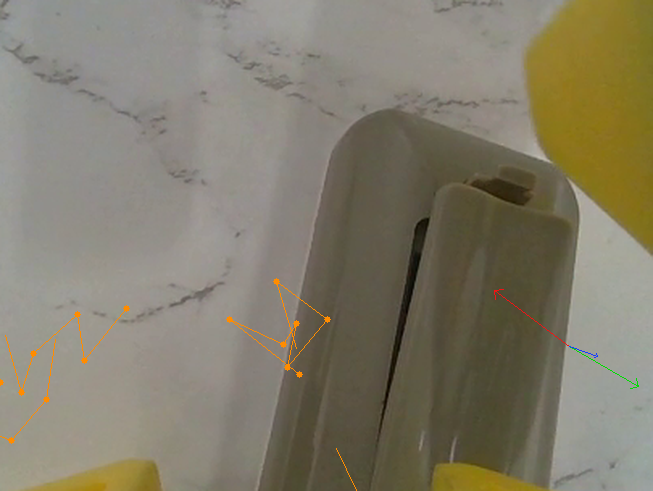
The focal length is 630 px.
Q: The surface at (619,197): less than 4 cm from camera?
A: No.
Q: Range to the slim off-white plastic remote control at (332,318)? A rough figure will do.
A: 10 cm.
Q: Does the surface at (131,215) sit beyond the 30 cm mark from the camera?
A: No.
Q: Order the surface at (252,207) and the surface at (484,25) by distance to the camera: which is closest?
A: The surface at (252,207).
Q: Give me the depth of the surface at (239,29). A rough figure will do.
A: 13 cm.
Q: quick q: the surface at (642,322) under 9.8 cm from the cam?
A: No.
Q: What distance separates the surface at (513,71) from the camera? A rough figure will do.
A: 15 cm.
